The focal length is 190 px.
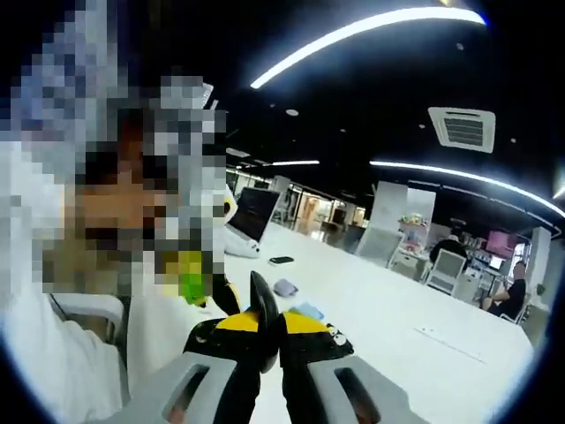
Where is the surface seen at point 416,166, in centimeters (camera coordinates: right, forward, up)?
(285.0, 284.0, 115.4)

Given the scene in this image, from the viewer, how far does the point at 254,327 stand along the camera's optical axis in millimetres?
82

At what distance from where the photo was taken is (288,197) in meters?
5.134

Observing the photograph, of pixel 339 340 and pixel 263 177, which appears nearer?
pixel 339 340

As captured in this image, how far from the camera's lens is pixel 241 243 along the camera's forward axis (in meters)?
0.710

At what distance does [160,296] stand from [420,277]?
10.529ft

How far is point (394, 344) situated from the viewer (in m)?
0.270

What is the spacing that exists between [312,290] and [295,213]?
466.2 cm

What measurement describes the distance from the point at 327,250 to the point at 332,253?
2.87 inches

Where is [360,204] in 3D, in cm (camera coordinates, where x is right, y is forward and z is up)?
(247.3, 497.3, 55.4)

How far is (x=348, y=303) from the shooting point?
1.500ft

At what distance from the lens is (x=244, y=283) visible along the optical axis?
17.76 inches

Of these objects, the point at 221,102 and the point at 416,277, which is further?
the point at 221,102

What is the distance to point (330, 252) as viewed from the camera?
3.628 feet

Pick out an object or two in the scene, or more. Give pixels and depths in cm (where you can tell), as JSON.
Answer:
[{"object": "laptop", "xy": [252, 214], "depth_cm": 83.3}, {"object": "table", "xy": [441, 341]}, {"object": "lilac case", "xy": [285, 286], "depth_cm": 44.1}, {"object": "pale blue case", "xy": [308, 312]}, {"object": "dark phone-like slab", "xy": [282, 260], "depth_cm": 68.7}, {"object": "black case", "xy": [264, 308], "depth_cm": 9.8}]

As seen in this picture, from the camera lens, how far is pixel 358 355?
245 mm

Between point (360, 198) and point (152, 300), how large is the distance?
5500 mm

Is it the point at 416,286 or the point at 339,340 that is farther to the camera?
the point at 416,286
